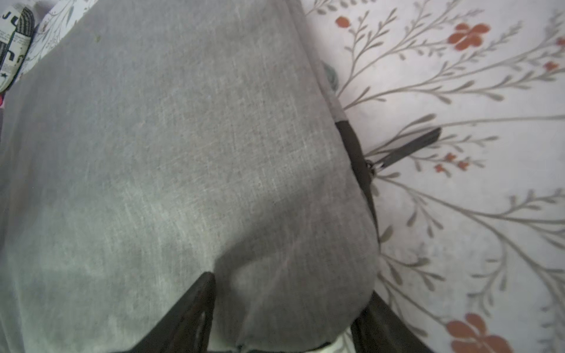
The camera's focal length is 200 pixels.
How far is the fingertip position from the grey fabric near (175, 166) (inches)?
3.1 inches
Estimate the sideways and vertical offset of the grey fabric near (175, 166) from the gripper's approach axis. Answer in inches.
left by 2.2 inches and up by 1.7 inches
